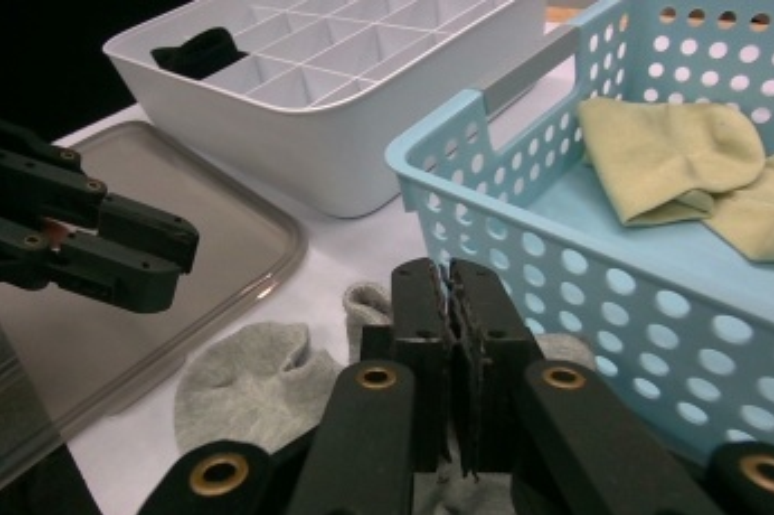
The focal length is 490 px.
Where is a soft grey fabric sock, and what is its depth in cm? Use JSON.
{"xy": [253, 386], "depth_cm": 22.1}
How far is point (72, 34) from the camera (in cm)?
85.7
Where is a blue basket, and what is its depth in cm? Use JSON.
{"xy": [732, 339], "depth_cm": 12.7}
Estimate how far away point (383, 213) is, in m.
0.301
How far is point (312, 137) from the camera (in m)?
0.256
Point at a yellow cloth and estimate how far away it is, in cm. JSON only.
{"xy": [676, 153], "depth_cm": 25.3}
